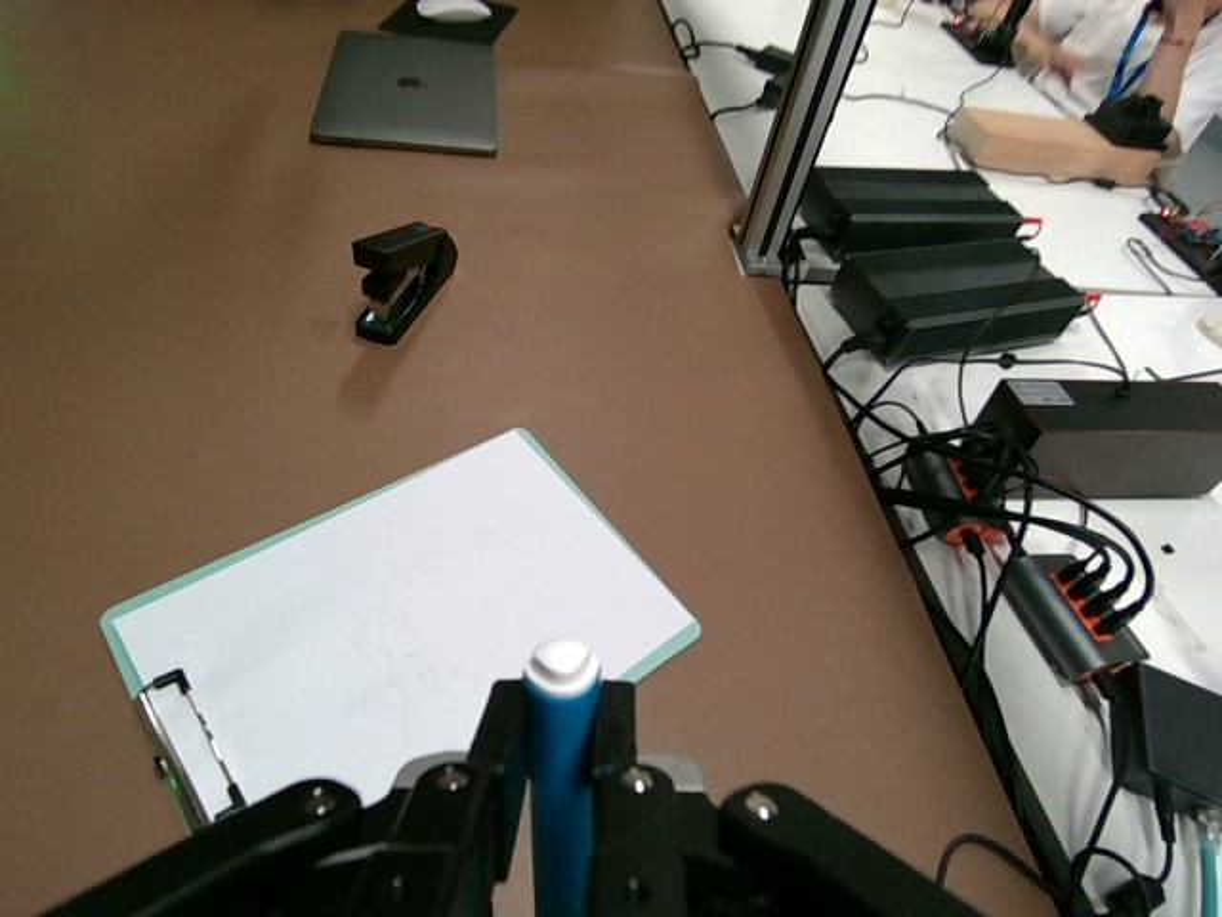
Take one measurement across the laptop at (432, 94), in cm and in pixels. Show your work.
True size: about 21.1 cm
Endpoints: (323, 86), (494, 99)
Size in pixels = sqrt((494 - 323)^2 + (99 - 86)^2) = 171 px
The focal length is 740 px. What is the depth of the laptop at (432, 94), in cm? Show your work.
Depth = focal length * true size / size in pixels = 740 * 21.1 / 171 = 91.3 cm
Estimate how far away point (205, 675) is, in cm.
42.8
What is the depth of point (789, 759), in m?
0.454
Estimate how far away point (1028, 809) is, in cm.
46.6
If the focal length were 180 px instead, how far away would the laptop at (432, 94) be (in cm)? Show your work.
Depth = focal length * true size / size in pixels = 180 * 21.1 / 171 = 22.2 cm
